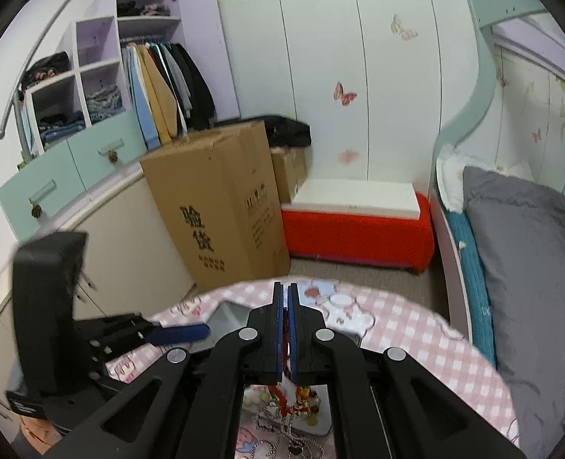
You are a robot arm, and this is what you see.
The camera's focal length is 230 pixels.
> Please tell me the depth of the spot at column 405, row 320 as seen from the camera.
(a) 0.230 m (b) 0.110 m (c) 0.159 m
a
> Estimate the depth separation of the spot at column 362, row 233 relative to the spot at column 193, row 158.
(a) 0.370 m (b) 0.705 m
a
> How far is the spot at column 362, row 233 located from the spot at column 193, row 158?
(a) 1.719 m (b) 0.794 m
b
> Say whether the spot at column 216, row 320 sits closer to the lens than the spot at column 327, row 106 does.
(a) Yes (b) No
a
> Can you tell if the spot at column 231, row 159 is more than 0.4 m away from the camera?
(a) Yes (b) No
a
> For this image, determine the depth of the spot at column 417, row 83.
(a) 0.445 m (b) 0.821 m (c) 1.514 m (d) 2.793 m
b
